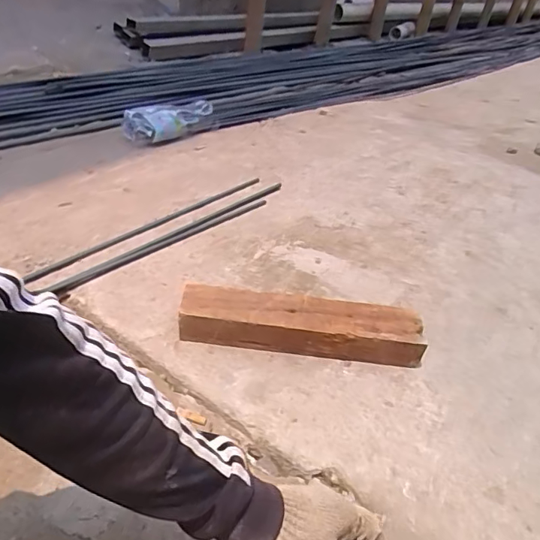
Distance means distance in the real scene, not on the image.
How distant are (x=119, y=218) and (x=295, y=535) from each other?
720 millimetres

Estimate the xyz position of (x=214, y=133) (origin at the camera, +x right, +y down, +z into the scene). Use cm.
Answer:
(-15.7, -38.5, 138.0)

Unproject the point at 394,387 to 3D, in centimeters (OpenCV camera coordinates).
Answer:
(17.0, 16.0, 66.6)

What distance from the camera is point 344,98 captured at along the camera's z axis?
1.931 meters

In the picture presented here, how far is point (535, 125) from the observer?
2.013 meters

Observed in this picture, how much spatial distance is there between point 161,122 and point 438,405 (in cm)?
96.5

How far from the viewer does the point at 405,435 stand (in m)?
0.604

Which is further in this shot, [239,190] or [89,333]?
[239,190]

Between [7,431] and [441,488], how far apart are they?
1.503 ft

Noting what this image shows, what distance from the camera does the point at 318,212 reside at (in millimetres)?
1065

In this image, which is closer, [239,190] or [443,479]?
[443,479]

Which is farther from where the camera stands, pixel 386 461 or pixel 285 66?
pixel 285 66

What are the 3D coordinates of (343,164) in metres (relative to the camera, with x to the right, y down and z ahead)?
(0.194, -0.279, 1.294)

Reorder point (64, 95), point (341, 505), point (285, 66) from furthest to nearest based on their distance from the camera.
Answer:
point (285, 66) → point (64, 95) → point (341, 505)

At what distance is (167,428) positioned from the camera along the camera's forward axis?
343 millimetres

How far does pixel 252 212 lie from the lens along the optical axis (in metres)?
1.029

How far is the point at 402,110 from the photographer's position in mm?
1888

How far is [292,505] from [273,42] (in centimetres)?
273.8

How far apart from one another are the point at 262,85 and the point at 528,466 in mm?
1707

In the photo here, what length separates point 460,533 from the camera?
51.2cm

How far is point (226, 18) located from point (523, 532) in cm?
250.6

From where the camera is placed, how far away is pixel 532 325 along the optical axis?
81.4 cm

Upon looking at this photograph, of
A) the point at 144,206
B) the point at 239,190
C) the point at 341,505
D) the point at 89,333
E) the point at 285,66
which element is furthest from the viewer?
the point at 285,66
